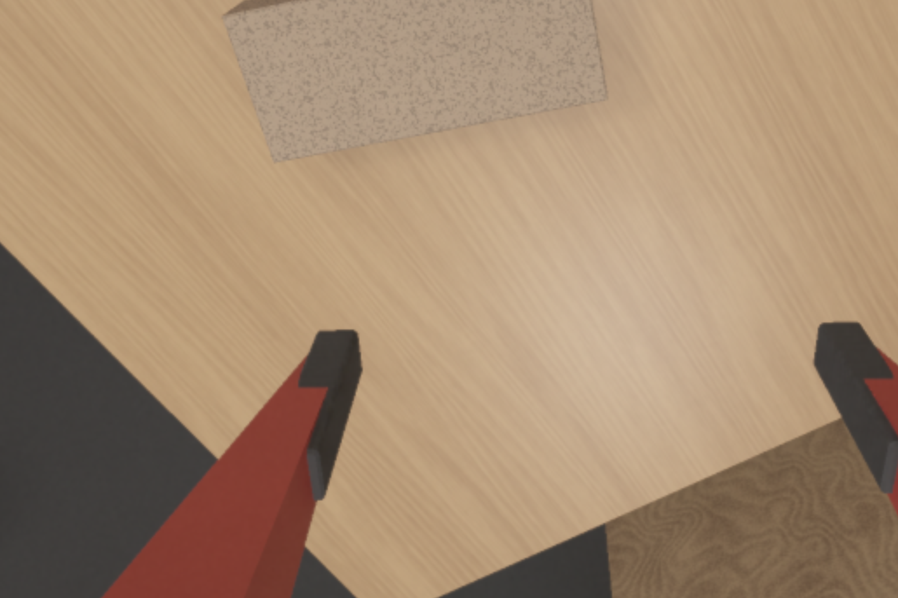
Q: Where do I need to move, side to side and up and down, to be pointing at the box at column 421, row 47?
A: Needs 1.7 in left and 0.9 in up to point at the box at column 421, row 47.
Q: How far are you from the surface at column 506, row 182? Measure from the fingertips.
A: Approximately 6.5 in.
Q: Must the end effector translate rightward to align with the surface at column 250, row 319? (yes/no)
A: No.
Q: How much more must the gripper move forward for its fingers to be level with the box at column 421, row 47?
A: Close to 5.3 in.
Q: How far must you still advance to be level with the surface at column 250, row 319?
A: Approx. 6.5 in.
